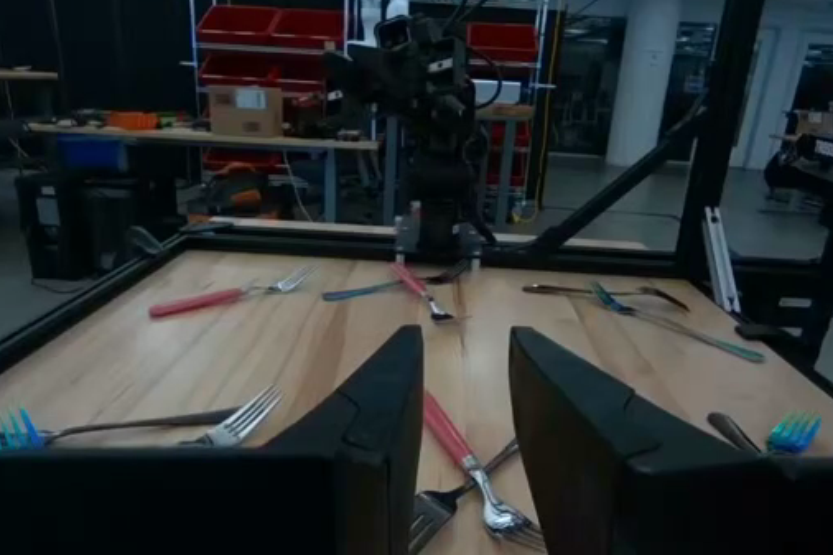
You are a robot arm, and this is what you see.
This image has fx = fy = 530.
gripper-frame in-plane end effector move to the blue fork at (15, 437) (inches) = 12 left, 7 down
fingertip-to-red-handled fork at (509, 524) distance (inches) = 10
fingers to the blue fork at (15, 437) forward along the gripper's axis (inches) = 8
